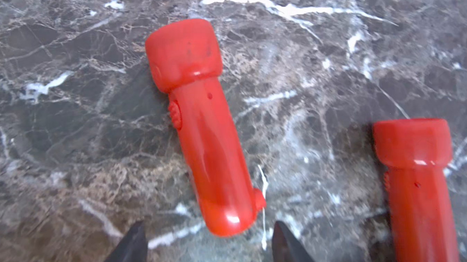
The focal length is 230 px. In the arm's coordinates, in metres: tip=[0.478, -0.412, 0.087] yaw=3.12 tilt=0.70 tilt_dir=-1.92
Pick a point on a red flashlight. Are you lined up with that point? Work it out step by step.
Red flashlight: pixel (413, 143)
Going straight down, the gripper lands at: (184, 199)
Error right in the picture ≈ 0.161 m
Error up in the picture ≈ 0.034 m
Picture right, in the arm's axes = (cos(yaw), sin(yaw)) = (cos(3.12), sin(3.12)) = (-1.000, 0.022)
Picture up, in the arm's axes = (-sin(yaw), cos(yaw)) = (-0.022, -1.000)
Move = error right × picture right + error up × picture up = 0.161 × (-1.000, 0.022) + 0.034 × (-0.022, -1.000) = (-0.162, -0.030) m
New position = tip + move = (0.478, -0.412) + (-0.162, -0.030) = (0.316, -0.442) m
Length of the move = √((-0.162)² + (-0.030)²) = 0.165 m
Lined up (within 0.02 m)? 0.165 ≥ 0.02, so no
